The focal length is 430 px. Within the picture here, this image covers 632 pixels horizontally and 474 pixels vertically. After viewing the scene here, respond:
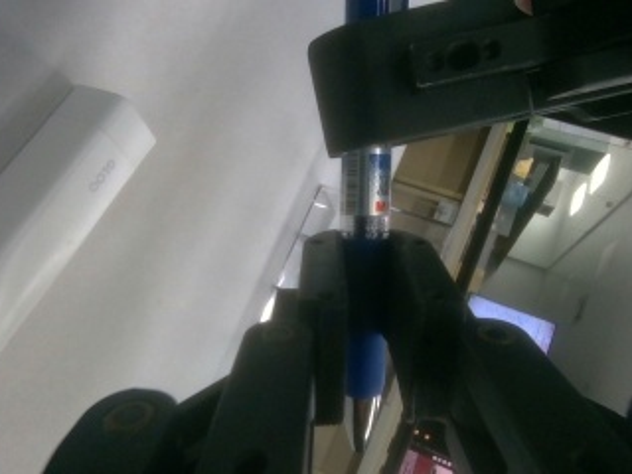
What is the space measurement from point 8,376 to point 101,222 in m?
0.06

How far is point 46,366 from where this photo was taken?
0.15 m

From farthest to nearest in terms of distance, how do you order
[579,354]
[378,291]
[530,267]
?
1. [530,267]
2. [579,354]
3. [378,291]

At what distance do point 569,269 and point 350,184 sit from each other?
4147 millimetres

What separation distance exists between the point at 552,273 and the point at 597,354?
74.5 centimetres

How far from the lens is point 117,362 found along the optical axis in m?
0.18

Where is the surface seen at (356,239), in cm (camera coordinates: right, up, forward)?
(0.8, -0.1, 8.6)

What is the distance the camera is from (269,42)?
7.96 inches

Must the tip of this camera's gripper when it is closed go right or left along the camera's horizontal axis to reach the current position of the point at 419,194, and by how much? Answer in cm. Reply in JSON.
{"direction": "right", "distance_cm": 38.5}

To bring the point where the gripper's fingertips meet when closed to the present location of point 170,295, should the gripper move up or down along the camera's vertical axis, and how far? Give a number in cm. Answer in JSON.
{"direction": "down", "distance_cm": 2.0}

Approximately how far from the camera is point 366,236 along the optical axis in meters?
0.09

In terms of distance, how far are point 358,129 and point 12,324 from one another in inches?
3.80

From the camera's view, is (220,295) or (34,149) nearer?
(34,149)

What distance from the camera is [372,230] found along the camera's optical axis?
0.280ft

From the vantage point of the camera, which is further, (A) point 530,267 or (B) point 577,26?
(A) point 530,267

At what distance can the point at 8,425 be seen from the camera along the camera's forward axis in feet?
0.46

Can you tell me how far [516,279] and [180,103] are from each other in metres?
4.07

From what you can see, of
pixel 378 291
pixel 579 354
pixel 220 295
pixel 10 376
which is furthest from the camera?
pixel 579 354

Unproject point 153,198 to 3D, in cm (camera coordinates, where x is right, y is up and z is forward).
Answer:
(-6.3, 1.5, 16.7)

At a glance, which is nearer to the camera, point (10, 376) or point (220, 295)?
point (10, 376)

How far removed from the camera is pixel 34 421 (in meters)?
0.15

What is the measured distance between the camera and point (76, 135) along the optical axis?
112 millimetres

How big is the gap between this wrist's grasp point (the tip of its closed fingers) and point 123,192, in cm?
9.2

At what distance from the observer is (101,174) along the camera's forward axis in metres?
0.12

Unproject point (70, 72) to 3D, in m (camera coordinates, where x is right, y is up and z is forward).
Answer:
(-0.069, 0.046, 0.121)

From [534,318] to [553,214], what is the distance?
94.7 cm

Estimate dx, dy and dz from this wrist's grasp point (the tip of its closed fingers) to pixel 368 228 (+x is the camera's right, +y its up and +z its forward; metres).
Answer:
(-0.001, 0.008, -0.027)
